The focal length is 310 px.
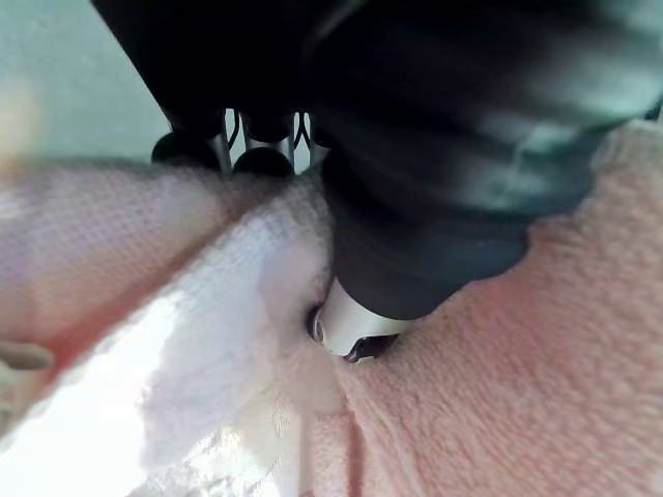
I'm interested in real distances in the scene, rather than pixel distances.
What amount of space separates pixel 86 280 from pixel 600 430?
0.513 feet

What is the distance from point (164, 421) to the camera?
112 millimetres

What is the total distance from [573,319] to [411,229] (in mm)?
54

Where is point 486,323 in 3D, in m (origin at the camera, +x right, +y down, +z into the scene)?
(0.043, 0.019, 0.090)

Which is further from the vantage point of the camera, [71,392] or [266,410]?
[266,410]

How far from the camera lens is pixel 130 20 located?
0.231 ft

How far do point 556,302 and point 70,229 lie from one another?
0.150 m

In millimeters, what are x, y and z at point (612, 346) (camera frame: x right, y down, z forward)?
(70, 22, 79)

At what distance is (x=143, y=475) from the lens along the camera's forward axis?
0.113 metres

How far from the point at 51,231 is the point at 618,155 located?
160mm

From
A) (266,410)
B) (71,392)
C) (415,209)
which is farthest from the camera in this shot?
(266,410)

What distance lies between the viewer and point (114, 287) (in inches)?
4.20

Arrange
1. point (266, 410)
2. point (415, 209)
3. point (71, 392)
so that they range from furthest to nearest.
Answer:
point (266, 410) > point (71, 392) > point (415, 209)

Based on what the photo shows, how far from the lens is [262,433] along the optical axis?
0.402ft

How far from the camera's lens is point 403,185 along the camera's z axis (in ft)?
0.223

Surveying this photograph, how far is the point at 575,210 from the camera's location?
0.245 ft

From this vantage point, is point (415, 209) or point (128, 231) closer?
point (415, 209)

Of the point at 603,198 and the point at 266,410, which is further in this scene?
the point at 266,410

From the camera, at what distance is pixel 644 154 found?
6.4cm

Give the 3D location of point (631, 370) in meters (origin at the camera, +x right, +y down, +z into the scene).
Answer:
(0.073, 0.028, 0.077)

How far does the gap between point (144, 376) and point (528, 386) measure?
0.115m

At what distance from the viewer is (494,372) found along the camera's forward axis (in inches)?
3.52

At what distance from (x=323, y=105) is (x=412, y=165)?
2.1 cm
